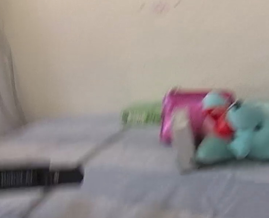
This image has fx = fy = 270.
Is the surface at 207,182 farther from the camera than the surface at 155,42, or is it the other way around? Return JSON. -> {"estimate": "surface at 155,42"}
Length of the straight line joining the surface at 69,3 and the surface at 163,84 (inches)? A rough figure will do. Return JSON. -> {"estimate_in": 12}
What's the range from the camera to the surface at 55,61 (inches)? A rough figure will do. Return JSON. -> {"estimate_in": 27}
